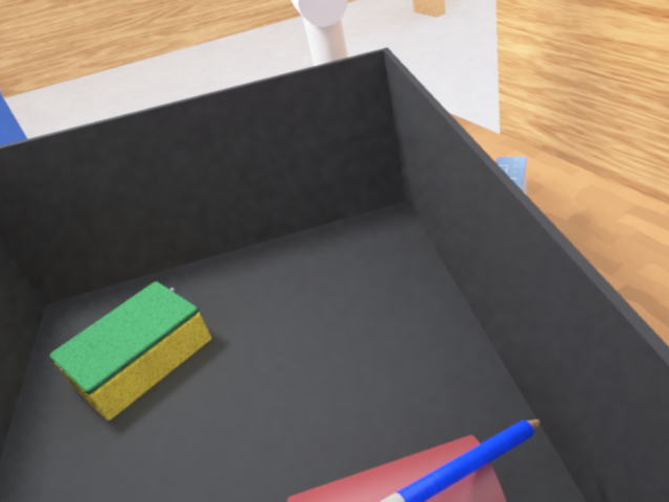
- Estimate the camera's range to the sponge seen at <132, 348>. A rough figure will do. Say it as you would aloud.
- forty-seven centimetres
- Estimate the camera's range to the point at <573, 270>. A rough figure will do. Say it as you would aloud.
- twenty-seven centimetres
- Estimate the camera's range to the point at <82, 405>. A rough figure will do. Say it as you would aloud.
- forty-nine centimetres
- Estimate the camera's range to the point at <300, 188>. A rough figure will do. Say it as you would aloud.
- fifty-nine centimetres
